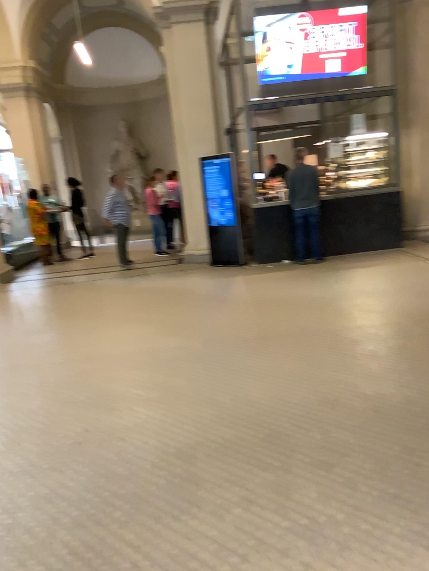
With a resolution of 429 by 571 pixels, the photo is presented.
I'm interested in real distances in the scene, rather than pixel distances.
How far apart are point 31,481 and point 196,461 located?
2.87ft

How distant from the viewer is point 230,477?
2.36 meters

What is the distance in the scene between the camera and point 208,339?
14.4 feet

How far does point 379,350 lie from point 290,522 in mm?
2029

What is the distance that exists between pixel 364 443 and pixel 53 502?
160 centimetres

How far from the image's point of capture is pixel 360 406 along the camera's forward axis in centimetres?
292

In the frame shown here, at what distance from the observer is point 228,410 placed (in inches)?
119

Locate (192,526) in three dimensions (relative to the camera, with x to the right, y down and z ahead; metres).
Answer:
(-0.10, 1.05, 2.06)

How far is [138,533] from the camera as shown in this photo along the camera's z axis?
2.05 m

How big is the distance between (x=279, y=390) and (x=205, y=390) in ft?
1.69

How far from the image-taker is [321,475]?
2301mm

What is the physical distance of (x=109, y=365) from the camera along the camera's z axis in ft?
13.1

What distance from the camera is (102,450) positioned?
2717 mm

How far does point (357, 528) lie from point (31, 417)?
2.25 metres

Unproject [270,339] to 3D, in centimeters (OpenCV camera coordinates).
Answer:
(49, 49, 423)

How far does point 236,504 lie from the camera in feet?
7.10

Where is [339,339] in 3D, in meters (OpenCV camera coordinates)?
(1.06, 0.47, 4.06)
